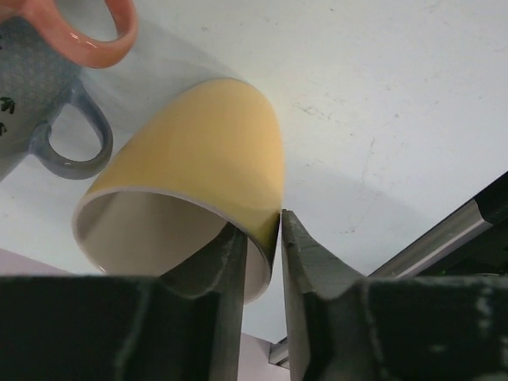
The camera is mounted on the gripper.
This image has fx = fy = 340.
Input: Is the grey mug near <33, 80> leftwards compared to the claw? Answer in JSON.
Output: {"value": true}
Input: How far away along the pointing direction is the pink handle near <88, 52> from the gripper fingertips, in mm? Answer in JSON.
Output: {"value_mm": 27}
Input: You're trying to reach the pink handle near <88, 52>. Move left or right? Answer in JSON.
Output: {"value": "left"}
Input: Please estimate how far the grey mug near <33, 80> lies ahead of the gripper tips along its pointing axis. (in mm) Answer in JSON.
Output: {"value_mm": 50}
